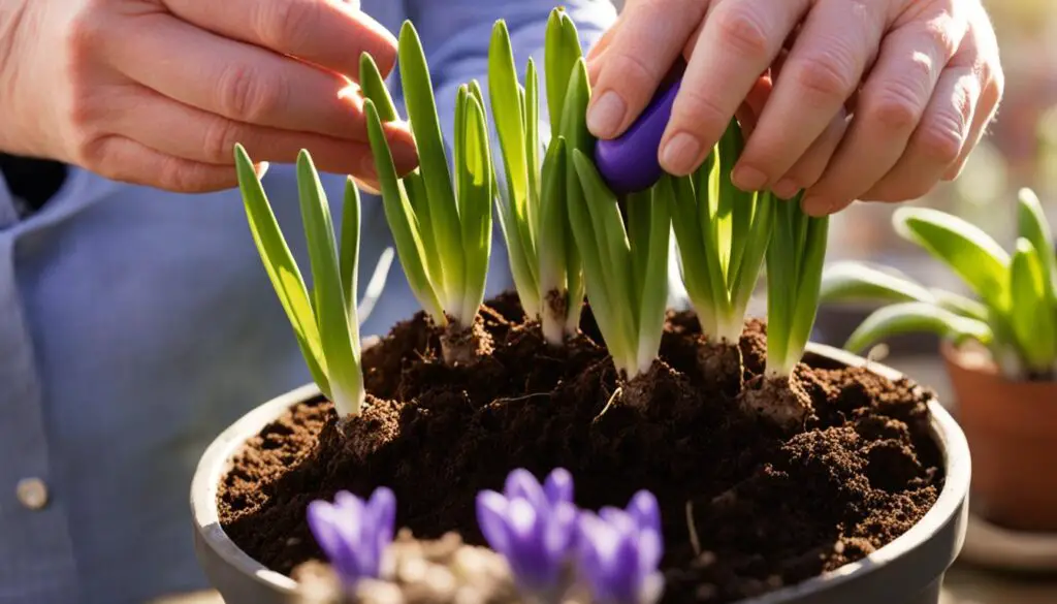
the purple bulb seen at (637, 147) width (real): 2.0 centimetres.
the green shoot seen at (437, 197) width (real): 3.4 centimetres.
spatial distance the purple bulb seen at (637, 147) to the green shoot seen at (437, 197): 7.2 centimetres.
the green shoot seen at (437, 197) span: 10.8 centimetres.
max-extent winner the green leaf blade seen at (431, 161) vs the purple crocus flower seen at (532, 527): The green leaf blade.
